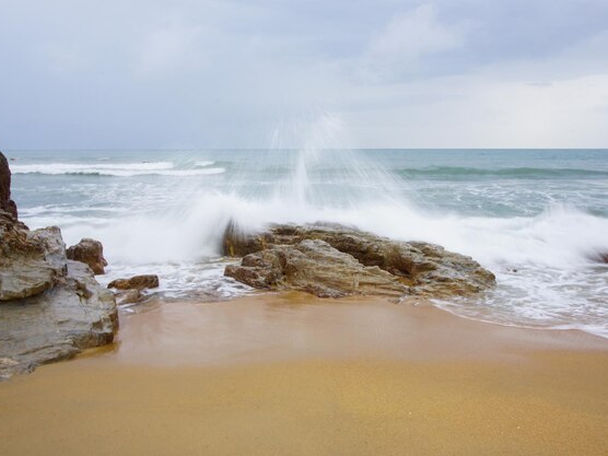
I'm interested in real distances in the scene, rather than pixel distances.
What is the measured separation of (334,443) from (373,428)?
254mm

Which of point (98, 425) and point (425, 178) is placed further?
point (425, 178)

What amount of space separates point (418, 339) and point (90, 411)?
261 cm

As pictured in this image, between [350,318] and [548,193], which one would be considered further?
[548,193]

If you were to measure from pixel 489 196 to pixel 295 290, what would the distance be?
1401cm

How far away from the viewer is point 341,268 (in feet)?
19.4

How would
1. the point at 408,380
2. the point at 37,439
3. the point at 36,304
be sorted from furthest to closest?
1. the point at 36,304
2. the point at 408,380
3. the point at 37,439

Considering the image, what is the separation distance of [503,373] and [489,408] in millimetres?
628

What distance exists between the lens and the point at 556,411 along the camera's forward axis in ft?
8.53

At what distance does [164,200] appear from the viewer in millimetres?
13551

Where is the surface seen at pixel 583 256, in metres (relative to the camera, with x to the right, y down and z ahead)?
(4.98, 0.51, 7.77)

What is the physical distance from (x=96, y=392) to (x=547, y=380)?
3044 mm

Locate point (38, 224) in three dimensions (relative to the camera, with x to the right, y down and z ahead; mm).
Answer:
(-6225, -76, 10613)

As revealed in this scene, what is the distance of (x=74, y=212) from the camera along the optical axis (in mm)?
12754

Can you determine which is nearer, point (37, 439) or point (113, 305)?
point (37, 439)

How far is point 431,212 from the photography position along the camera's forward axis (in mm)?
12476

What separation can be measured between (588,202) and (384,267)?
42.3ft

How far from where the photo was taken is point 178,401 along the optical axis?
9.02 ft

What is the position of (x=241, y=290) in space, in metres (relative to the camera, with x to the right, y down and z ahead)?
(-0.79, 0.78, 5.61)

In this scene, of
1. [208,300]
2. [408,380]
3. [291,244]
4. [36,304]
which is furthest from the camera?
[291,244]

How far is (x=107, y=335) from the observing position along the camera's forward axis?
149 inches

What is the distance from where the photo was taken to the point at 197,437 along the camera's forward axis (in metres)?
2.34

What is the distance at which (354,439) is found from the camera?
7.62 ft
